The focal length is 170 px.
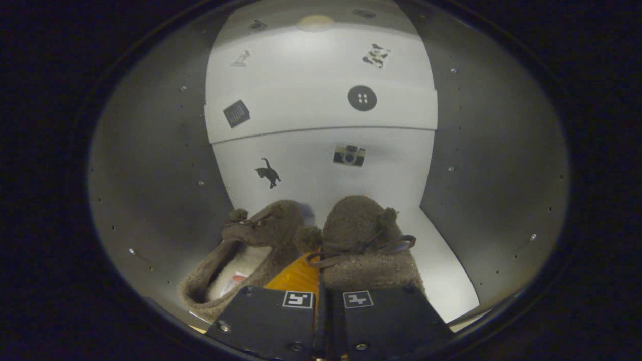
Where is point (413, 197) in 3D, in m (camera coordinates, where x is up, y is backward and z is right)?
(-0.033, -0.254, 0.159)

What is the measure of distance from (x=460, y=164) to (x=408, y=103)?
116mm

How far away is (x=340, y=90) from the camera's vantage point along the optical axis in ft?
0.595

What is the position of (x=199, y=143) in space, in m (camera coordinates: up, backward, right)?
(0.063, -0.183, -0.173)

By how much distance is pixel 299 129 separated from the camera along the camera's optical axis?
0.206 meters

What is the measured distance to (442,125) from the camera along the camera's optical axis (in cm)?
17.7

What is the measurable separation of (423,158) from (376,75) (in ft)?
0.516

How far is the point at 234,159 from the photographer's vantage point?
0.744ft

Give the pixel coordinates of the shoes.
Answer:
[326,247]

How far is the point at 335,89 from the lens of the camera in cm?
18.1

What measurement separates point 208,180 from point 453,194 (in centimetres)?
34.9

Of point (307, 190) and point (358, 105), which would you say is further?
point (307, 190)

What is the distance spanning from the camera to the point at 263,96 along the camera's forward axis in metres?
0.184

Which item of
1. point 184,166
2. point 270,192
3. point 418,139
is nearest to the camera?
point 184,166

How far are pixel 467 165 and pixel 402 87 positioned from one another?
145 mm

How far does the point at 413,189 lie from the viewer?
0.246 meters

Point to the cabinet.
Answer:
[148, 176]

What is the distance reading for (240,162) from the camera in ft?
0.751

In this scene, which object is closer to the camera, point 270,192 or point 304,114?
point 304,114
